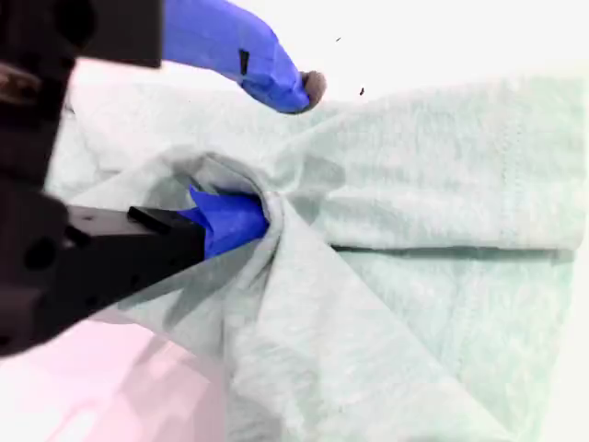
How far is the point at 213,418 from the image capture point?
15.6cm

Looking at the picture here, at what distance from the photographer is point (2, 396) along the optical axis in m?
0.205

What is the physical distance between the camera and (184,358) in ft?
0.562

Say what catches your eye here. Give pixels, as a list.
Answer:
- shirt [414,184]

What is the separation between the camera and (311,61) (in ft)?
0.698

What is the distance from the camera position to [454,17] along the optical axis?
0.617ft

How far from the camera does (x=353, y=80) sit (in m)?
0.196

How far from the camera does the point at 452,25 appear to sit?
0.613ft

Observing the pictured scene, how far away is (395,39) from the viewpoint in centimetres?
19.7
